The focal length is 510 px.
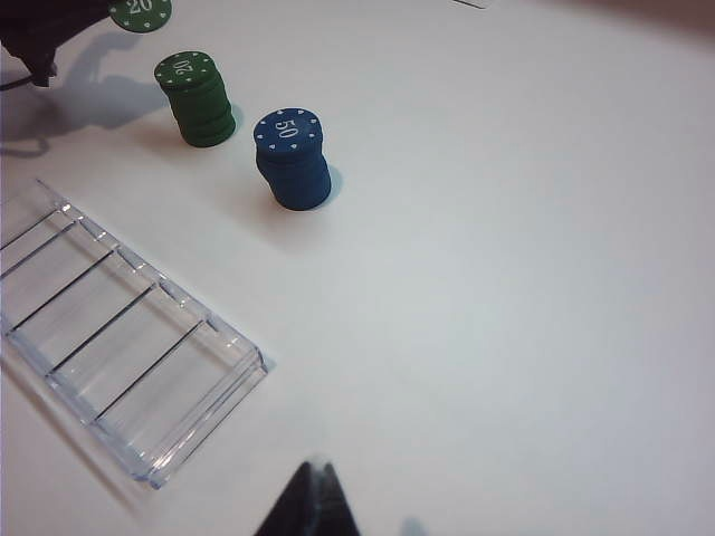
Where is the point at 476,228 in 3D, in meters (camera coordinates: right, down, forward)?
(0.067, -0.023, 0.304)

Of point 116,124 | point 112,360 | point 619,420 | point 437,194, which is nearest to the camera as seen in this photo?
point 619,420

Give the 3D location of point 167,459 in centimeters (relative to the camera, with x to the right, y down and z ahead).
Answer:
(-9.3, 9.1, 24.0)

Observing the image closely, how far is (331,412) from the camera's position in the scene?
247 mm

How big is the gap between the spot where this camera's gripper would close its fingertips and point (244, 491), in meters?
0.15

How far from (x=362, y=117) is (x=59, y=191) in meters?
0.22

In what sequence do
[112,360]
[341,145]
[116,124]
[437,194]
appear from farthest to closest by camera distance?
1. [116,124]
2. [341,145]
3. [437,194]
4. [112,360]

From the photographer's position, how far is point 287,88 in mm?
397

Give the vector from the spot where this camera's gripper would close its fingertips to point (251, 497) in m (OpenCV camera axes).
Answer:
(-0.041, 0.066, 0.132)

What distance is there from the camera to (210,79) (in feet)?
1.10

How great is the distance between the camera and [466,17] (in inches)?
17.06

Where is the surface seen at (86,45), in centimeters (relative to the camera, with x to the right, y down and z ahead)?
(-24.8, -19.8, 45.6)

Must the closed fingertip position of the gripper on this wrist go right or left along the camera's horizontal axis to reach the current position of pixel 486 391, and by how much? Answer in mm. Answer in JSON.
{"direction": "right", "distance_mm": 68}

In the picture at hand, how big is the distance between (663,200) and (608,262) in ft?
0.20

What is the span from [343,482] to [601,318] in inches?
6.05

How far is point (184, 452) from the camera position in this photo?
24.1 centimetres

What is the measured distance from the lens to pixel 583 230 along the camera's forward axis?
297mm

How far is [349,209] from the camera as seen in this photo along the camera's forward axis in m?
0.32

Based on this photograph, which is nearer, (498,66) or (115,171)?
(115,171)

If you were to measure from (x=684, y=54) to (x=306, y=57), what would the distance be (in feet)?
0.95

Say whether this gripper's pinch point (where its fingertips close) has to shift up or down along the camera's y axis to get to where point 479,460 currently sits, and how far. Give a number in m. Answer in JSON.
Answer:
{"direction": "down", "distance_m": 0.050}

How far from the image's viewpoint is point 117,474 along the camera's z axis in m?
0.24

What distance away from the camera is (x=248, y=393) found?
256 millimetres

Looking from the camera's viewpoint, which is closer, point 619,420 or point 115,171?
point 619,420

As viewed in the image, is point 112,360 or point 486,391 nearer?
point 486,391

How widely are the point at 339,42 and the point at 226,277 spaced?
9.47 inches

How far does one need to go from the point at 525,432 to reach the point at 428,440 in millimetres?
45
